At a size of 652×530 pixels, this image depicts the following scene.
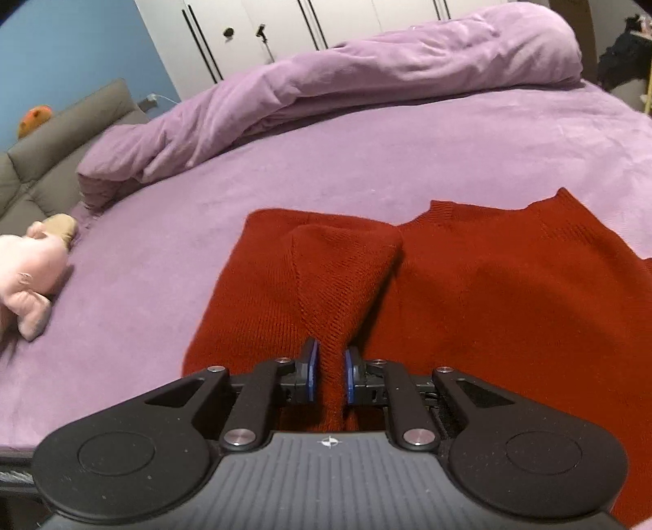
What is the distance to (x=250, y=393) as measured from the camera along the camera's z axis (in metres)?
0.076

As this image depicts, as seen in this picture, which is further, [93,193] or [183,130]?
[93,193]

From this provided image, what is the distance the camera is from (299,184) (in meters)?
0.395

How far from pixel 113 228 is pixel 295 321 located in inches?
29.28

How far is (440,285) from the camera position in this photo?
157 mm

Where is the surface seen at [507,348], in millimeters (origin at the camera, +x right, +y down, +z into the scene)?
(85, 35, 126)

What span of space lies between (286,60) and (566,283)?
2.411 feet

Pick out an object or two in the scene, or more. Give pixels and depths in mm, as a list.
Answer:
- purple bed [366, 163]: 377 mm

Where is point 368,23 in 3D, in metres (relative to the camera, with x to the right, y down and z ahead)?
(0.218, -1.490, 1.317)

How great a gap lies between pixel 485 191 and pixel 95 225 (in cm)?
105.7

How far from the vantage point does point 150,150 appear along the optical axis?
0.733m

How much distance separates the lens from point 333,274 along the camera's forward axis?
16.3cm

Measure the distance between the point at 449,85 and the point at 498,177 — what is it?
36.1 cm

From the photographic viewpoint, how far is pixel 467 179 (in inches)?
11.10

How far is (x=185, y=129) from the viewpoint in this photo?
69.5 centimetres

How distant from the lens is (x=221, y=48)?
5.066ft

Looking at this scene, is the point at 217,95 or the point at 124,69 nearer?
the point at 217,95

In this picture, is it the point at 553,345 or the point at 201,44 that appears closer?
the point at 553,345
